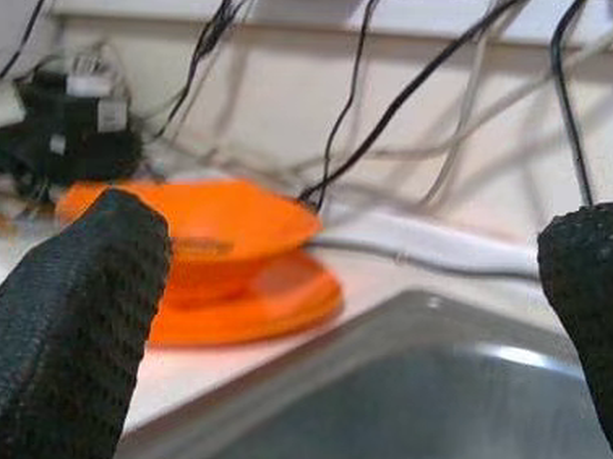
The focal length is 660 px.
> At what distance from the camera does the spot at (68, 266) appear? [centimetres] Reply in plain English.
Depth: 7.5 cm.
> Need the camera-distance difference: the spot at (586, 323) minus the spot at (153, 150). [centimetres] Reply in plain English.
-69.2 cm.
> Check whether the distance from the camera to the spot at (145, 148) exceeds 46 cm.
yep
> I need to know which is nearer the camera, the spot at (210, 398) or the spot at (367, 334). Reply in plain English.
That would be the spot at (210, 398).
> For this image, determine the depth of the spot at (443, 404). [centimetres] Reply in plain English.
Around 43.7 cm.
